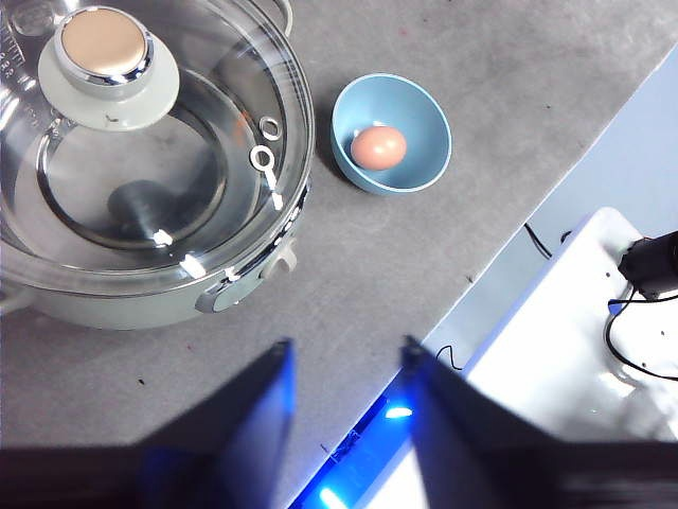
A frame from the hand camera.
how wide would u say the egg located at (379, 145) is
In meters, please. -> Approximately 0.053 meters.
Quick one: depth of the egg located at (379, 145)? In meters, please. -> Maybe 0.454 meters.
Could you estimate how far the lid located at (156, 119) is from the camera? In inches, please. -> The depth is 10.5 inches.
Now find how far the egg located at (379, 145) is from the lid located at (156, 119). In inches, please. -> My estimate is 9.2 inches.
